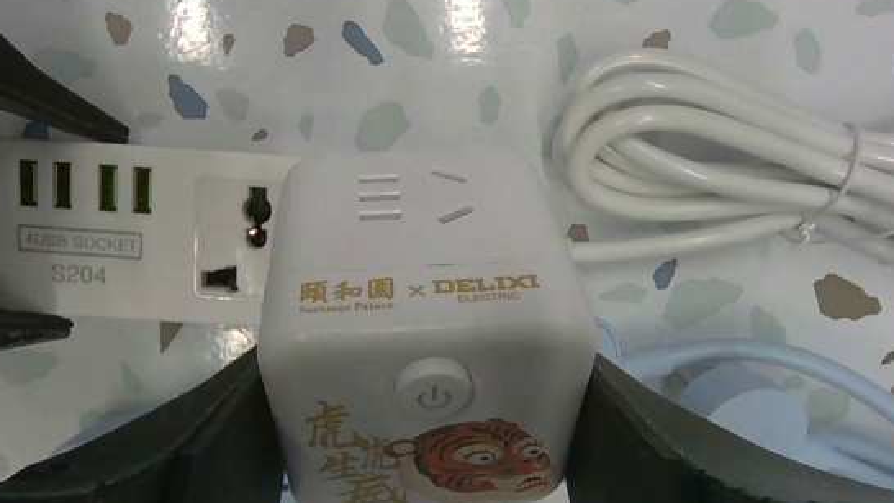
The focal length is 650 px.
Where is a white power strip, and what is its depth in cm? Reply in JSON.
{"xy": [89, 230], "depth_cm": 17.7}
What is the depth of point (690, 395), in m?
0.194
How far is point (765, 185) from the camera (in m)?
0.184
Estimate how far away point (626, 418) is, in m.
0.096
